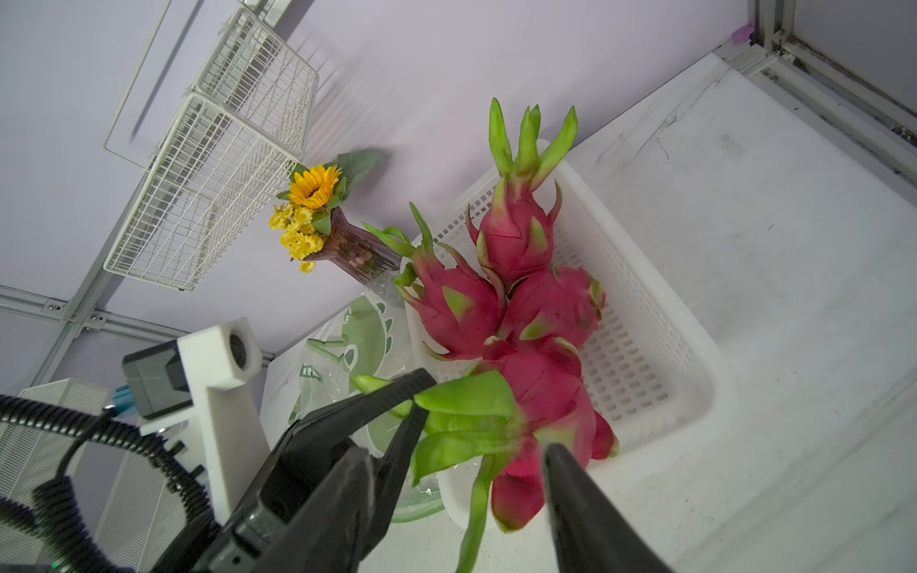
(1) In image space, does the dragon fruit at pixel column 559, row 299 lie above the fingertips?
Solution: Yes.
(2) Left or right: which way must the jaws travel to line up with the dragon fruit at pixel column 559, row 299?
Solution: right
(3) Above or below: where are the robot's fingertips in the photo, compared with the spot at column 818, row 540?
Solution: Above.
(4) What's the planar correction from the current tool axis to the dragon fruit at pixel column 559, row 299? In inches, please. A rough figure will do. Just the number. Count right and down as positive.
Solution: (4, 3)
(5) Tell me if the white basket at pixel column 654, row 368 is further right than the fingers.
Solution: Yes.
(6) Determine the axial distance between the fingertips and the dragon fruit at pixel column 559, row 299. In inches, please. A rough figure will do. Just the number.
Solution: 9
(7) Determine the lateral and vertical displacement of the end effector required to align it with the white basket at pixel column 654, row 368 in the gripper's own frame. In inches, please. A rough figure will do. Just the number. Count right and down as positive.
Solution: (8, 5)
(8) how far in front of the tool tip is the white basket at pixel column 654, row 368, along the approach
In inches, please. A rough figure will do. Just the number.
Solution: 8
